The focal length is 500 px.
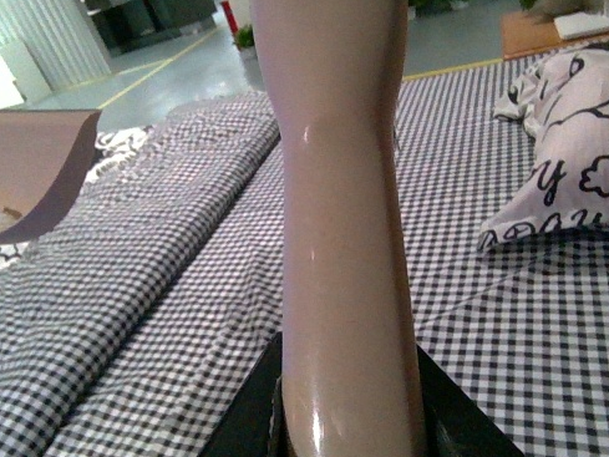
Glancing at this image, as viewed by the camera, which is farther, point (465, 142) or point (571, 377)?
point (465, 142)

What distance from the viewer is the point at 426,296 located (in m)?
0.782

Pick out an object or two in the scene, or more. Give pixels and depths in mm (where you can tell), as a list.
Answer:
- brush [336, 186]: 94 mm
- dustpan [6, 174]

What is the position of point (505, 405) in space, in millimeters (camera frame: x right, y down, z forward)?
(242, 214, 594)

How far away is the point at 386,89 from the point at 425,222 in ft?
2.819

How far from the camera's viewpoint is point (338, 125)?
100 mm

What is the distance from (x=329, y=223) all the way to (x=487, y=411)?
1.945 ft

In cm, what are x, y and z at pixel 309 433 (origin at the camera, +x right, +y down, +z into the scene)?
(0.1, 3.1, 7.4)

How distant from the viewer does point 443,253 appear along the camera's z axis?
33.56 inches

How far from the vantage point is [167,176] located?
1.349m

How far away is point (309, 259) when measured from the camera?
8.8 cm

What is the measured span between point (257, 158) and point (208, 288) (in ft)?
1.723

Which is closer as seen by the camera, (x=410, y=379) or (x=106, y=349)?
(x=410, y=379)

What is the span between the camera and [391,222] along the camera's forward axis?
0.093 metres

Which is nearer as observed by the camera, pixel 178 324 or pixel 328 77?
pixel 328 77

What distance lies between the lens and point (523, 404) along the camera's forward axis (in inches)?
23.09

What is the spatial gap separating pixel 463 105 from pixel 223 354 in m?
0.896

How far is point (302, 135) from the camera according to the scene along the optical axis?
10.2cm
